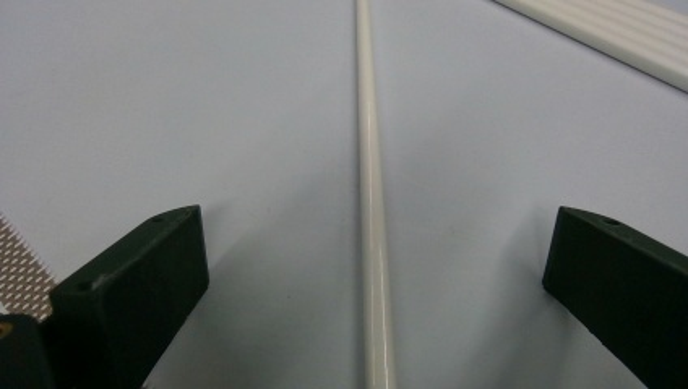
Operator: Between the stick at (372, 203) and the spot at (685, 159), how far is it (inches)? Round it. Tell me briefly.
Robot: Around 4in, point to point.
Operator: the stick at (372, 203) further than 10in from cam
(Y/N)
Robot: N
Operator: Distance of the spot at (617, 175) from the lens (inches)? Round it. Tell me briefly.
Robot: Around 4in.
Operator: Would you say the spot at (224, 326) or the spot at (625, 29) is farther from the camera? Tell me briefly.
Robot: Looks like the spot at (625, 29).
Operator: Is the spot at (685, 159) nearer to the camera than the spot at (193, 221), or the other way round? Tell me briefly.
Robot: Looks like the spot at (193, 221).
